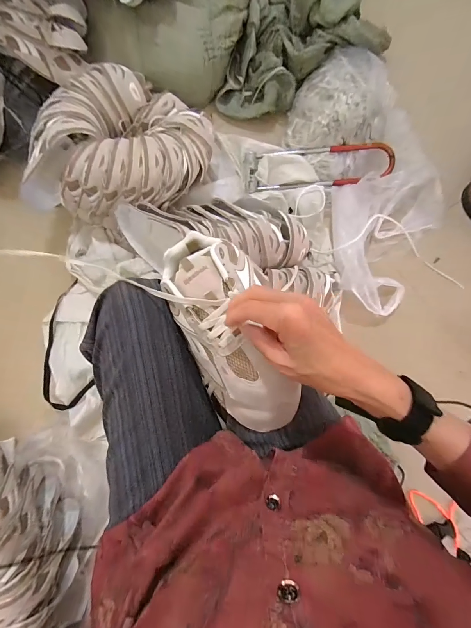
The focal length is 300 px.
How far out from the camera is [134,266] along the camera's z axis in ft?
2.492

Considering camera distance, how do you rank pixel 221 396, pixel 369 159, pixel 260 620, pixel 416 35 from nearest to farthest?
pixel 260 620
pixel 221 396
pixel 369 159
pixel 416 35

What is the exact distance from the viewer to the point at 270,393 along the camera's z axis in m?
0.332

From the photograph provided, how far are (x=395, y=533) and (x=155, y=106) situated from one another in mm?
943

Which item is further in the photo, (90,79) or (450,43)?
(450,43)

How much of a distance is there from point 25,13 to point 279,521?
1.129 metres

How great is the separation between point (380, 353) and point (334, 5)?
3.179ft

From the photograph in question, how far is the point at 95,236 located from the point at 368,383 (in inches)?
31.51

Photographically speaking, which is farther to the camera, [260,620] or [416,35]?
[416,35]

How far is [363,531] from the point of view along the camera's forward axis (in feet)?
0.788

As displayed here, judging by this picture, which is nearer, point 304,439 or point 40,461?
point 304,439

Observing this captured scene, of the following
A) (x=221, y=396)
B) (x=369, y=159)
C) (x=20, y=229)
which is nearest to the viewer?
(x=221, y=396)

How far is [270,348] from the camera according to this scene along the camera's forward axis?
29.3 cm

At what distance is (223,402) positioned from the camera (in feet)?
1.289

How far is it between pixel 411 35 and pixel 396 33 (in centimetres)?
6.6

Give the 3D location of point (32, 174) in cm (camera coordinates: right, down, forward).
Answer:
(-47.6, -32.6, 70.9)

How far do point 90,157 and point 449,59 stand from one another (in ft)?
3.982

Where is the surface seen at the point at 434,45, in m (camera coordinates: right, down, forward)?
(0.695, -0.939, 1.057)

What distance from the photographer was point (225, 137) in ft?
2.769

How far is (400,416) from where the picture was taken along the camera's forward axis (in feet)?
0.823

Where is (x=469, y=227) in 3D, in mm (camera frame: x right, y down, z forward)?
(636, -236, 822)

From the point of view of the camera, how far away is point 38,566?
589mm

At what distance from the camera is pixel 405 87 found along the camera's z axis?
111.6cm
